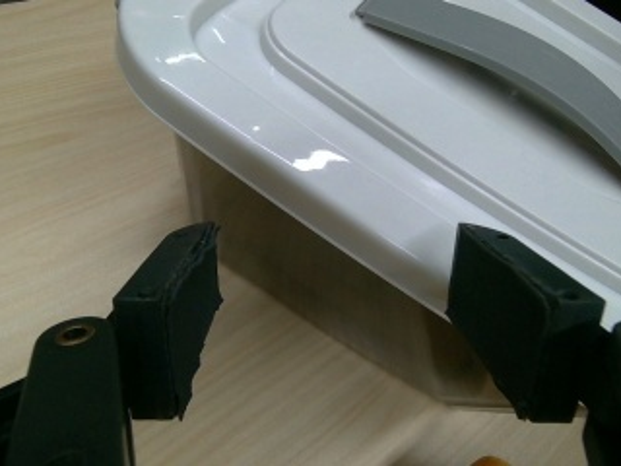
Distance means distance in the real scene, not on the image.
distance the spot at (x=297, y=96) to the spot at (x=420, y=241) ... 0.06 metres
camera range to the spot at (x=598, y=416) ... 0.07 metres
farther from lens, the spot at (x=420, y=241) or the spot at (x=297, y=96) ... the spot at (x=297, y=96)
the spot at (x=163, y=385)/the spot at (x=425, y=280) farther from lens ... the spot at (x=425, y=280)
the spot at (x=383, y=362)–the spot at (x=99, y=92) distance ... 0.24 metres
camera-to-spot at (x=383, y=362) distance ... 0.23 metres
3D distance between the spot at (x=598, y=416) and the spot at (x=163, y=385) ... 0.07 metres
